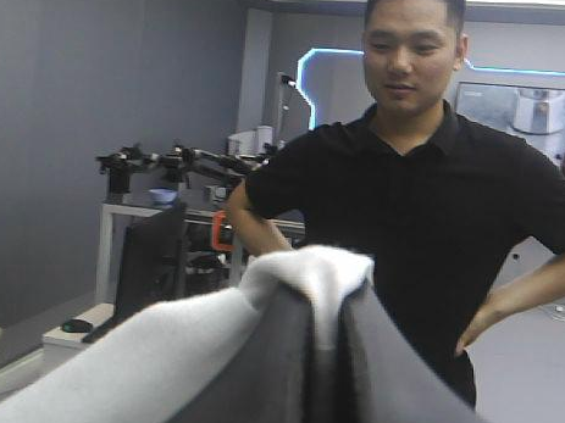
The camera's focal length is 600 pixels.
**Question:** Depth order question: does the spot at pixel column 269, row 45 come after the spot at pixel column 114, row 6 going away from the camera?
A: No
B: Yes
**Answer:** B: Yes

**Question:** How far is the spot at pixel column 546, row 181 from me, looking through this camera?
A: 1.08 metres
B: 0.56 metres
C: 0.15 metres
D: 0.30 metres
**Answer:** A: 1.08 metres

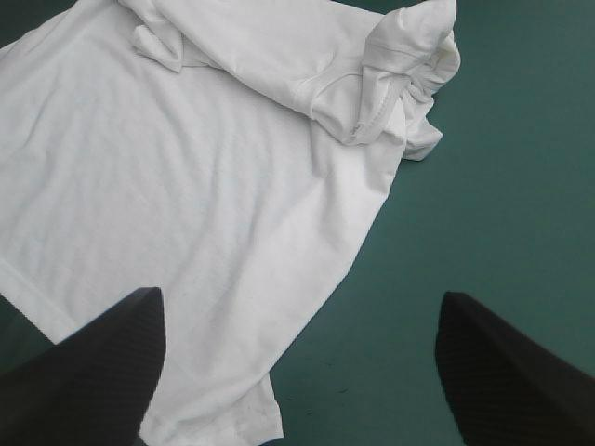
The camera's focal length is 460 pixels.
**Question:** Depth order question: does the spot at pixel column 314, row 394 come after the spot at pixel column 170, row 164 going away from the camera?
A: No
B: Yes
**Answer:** A: No

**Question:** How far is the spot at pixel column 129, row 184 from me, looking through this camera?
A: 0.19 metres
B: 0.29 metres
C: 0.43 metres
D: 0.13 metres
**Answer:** C: 0.43 metres

